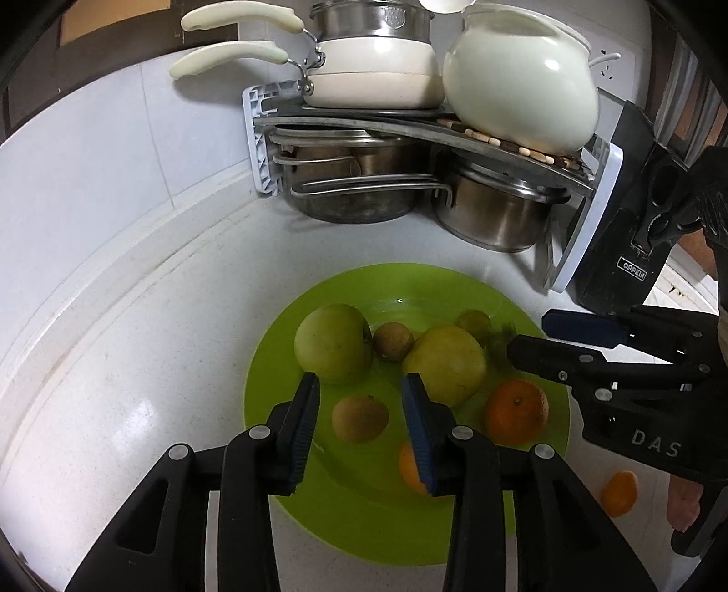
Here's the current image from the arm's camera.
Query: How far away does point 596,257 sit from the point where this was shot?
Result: 204 millimetres
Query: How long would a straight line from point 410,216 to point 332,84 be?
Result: 187 millimetres
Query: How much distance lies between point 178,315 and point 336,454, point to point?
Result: 190 millimetres
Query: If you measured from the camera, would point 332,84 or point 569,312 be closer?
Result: point 569,312
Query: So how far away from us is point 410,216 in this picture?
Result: 336 millimetres
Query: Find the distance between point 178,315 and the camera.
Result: 223 millimetres
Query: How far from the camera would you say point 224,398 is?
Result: 174 millimetres
